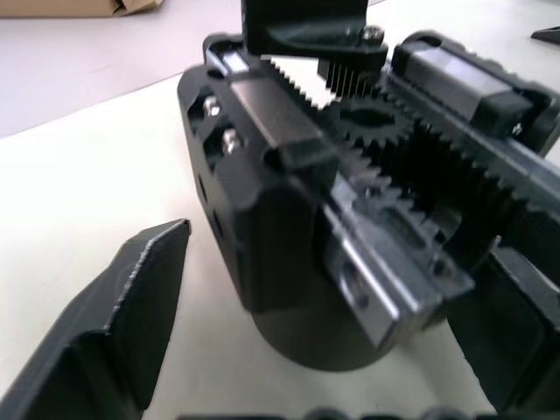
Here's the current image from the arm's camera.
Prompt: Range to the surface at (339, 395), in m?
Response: Looks like 0.092 meters.

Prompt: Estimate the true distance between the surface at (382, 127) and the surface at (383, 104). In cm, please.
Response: Looks like 0.8 centimeters.

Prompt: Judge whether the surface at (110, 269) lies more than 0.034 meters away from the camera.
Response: Yep.

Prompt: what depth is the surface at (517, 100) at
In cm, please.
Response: Looks like 6.3 centimeters.

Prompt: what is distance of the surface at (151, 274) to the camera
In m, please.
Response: Its depth is about 0.071 meters.

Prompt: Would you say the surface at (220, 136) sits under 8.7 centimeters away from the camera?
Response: Yep.

